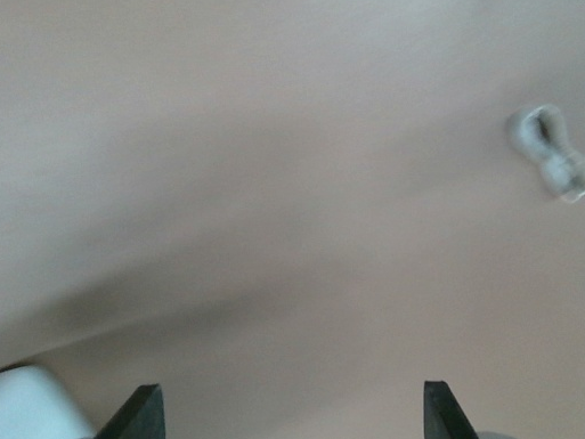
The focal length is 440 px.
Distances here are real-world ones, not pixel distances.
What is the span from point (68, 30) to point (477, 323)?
0.354m

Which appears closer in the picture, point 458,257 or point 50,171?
point 50,171

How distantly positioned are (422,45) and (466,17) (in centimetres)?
3.2

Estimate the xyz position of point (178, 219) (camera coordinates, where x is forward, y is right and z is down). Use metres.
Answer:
(0.317, -0.080, 0.000)

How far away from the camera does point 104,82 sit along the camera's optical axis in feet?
0.949

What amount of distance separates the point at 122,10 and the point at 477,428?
0.421 metres

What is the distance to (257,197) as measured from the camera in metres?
0.312

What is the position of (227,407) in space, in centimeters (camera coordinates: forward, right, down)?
(36.4, -5.3, 15.5)

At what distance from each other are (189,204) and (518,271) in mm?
253

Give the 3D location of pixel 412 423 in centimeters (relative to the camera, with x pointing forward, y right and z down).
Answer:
(37.2, 10.4, 17.7)

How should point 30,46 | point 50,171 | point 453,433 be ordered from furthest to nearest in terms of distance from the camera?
point 50,171, point 30,46, point 453,433

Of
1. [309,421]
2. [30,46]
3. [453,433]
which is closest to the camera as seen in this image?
[453,433]

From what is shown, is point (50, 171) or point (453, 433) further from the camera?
point (50, 171)

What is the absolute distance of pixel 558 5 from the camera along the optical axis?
0.274m

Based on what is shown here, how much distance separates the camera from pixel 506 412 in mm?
369

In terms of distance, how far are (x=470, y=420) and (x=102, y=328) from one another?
1.033 ft

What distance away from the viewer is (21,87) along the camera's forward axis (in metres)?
0.290

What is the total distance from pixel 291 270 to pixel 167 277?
9.1 cm

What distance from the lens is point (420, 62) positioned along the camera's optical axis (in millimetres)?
285

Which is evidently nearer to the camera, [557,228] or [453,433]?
[453,433]

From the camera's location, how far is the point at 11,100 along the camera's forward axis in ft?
0.960

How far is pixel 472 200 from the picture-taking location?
0.314 meters

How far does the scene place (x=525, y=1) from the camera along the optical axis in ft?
0.896
